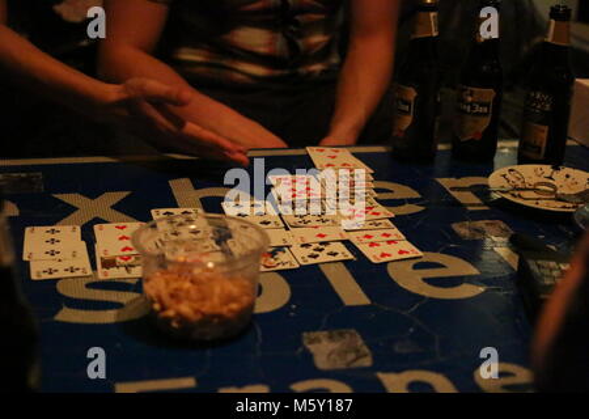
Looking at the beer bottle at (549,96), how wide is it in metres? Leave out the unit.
0.06
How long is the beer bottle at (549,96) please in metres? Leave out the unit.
0.22
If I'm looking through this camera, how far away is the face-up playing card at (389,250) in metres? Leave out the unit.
1.34
